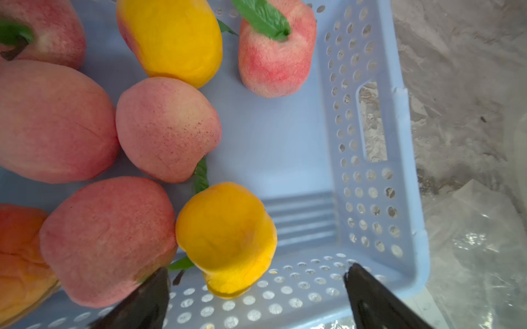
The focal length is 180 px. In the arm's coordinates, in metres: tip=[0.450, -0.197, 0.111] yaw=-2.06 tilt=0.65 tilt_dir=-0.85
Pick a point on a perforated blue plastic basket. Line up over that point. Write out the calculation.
Perforated blue plastic basket: at (410, 171)
Where the gripper would land: (248, 256)
Offset right in the picture ≈ 0.123 m
Offset up in the picture ≈ 0.053 m
Picture right, in the arm's axes = (cos(yaw), sin(yaw)) = (cos(-2.06), sin(-2.06)) = (-0.470, -0.883)
Picture up, in the arm's axes = (-sin(yaw), cos(yaw)) = (0.883, -0.470)
Move = offset right · picture right + offset up · picture up = 0.123 · (-0.470, -0.883) + 0.053 · (0.883, -0.470) = (-0.011, -0.134) m
New position = tip + move = (0.450, -0.197) + (-0.011, -0.134) = (0.439, -0.331) m
Distance to move = √((-0.011)² + (-0.134)²) = 0.134 m
Already lined up (within 0.02 m)? 0.134 ≥ 0.02, so no
